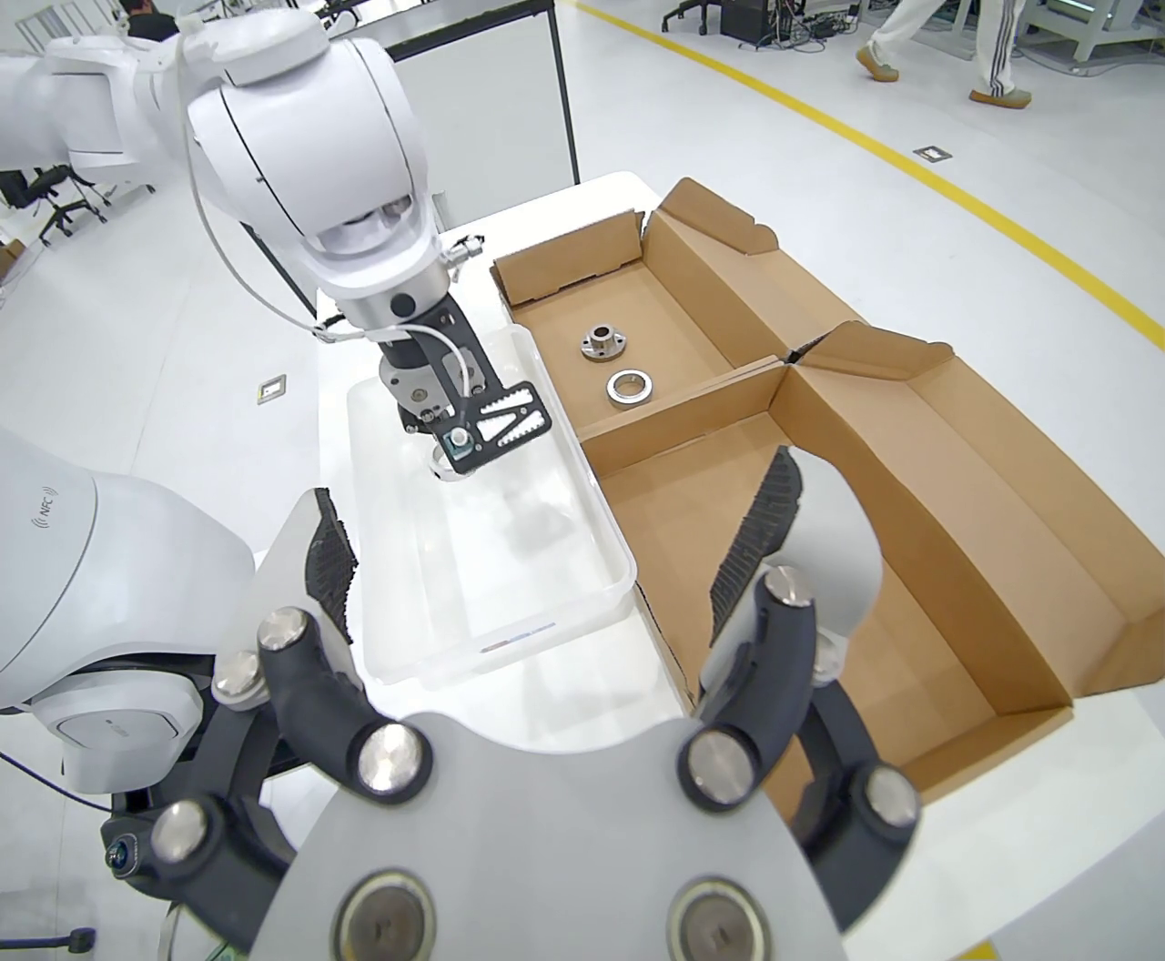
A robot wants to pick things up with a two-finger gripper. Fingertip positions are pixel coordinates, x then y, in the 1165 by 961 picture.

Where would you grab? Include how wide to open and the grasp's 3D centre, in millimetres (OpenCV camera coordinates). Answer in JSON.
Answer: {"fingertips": [[583, 333], [620, 357]], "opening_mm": 67, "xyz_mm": [47, -146, 538]}

